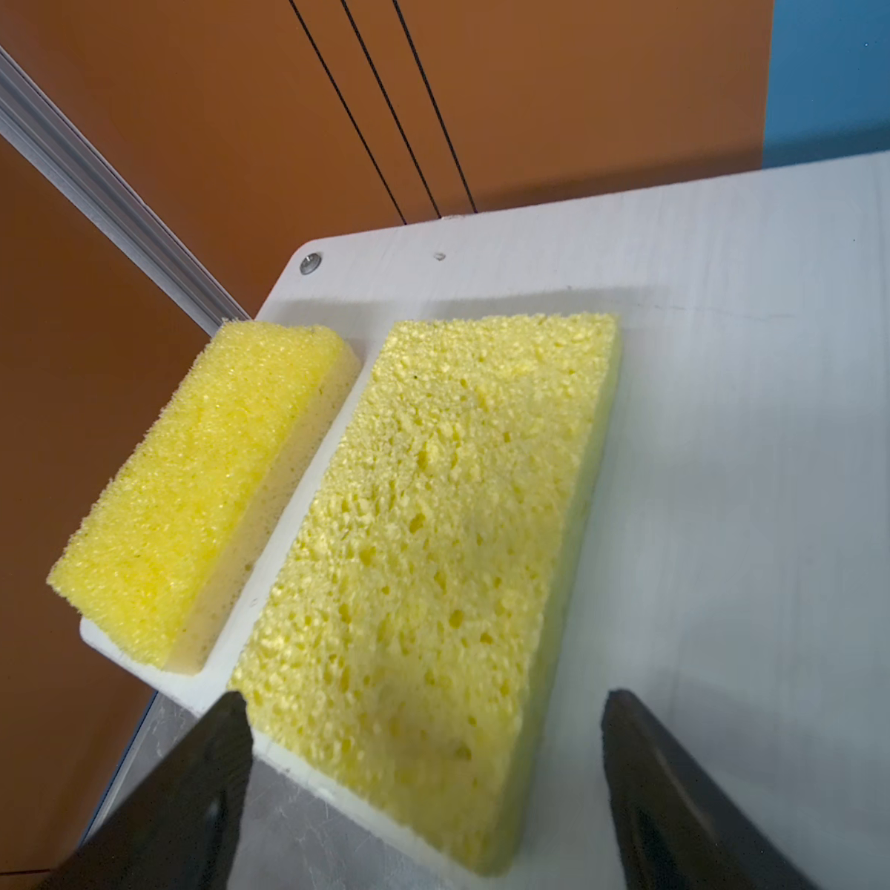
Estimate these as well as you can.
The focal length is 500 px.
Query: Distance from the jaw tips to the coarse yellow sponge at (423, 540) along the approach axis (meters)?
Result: 0.038 metres.
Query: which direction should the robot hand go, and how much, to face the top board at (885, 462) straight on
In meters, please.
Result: 0.099 metres to the right, 0.035 metres up.
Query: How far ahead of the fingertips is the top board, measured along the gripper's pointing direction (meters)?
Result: 0.029 metres.
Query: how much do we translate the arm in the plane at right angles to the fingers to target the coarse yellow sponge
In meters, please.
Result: 0.001 metres to the right, 0.009 metres up.
